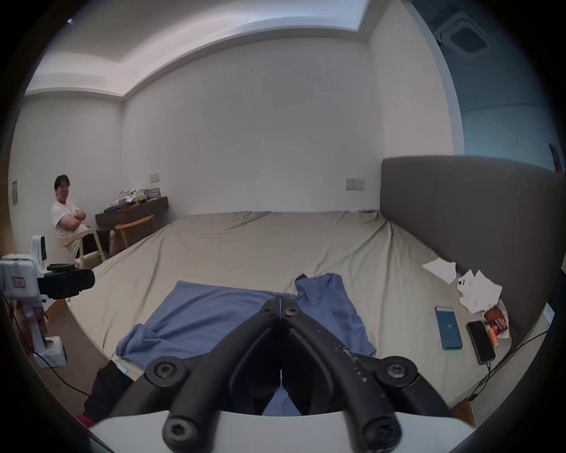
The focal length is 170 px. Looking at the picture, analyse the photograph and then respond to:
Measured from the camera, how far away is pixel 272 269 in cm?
66.7

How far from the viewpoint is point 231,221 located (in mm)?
1319

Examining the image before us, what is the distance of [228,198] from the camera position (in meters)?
1.55

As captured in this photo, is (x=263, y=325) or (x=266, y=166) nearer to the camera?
(x=263, y=325)

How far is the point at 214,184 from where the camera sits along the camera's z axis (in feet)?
4.99

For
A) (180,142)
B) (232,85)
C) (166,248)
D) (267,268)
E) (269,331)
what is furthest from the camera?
(180,142)

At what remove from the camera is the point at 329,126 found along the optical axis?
1243mm

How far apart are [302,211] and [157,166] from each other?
1.74 meters

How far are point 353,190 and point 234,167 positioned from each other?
1.11m

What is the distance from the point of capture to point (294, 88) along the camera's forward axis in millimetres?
1153

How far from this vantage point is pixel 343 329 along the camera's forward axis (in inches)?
14.02

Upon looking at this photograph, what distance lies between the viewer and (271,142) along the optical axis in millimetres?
1341

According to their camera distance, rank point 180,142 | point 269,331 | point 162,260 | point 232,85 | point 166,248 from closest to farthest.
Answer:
point 269,331 → point 162,260 → point 166,248 → point 232,85 → point 180,142

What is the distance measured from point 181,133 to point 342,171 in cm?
166.3

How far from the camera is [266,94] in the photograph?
1.19 m

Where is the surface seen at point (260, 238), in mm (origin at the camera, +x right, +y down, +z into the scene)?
(-134, 69, 973)

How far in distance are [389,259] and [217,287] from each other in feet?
2.39

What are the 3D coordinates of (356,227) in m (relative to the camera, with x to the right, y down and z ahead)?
(0.497, 0.001, 1.062)

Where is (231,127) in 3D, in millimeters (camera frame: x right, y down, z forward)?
(-480, -921, 1323)

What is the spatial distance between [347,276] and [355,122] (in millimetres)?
1322

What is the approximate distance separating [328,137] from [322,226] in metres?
0.79

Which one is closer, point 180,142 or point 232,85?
point 232,85

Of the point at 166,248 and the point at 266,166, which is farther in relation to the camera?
the point at 266,166
